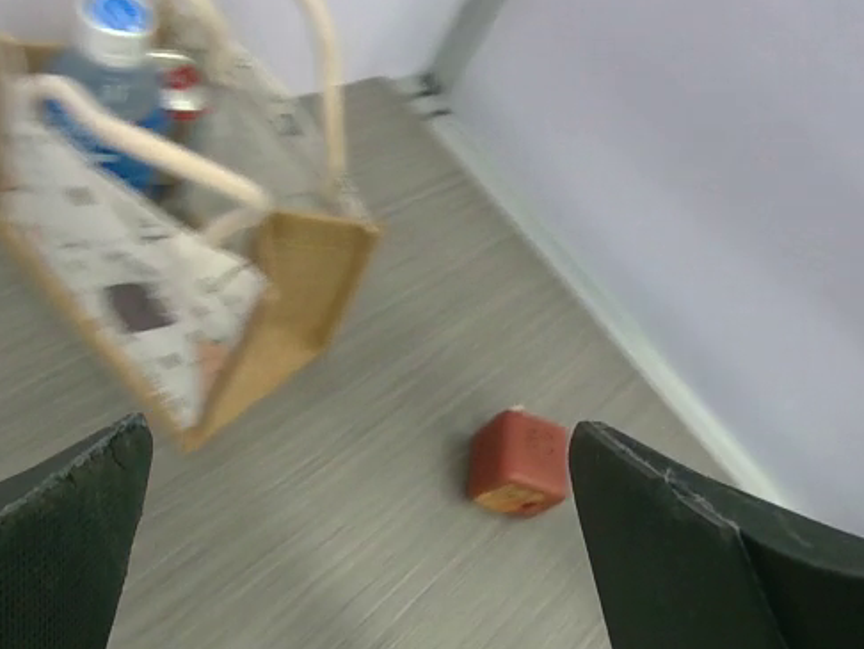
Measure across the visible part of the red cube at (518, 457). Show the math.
Physical size ~ 7.9 cm
Endpoints: (518, 408), (518, 514)
Size in pixels = 514 - 408 = 106 px
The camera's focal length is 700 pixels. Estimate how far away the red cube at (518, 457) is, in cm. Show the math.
Depth = focal length * physical size / size in pixels = 700 * 7.9 / 106 = 52.2 cm
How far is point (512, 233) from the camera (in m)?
0.682
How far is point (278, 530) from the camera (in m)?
0.447
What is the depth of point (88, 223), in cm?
39.4
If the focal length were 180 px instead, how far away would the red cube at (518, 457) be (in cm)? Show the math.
Depth = focal length * physical size / size in pixels = 180 * 7.9 / 106 = 13.4 cm
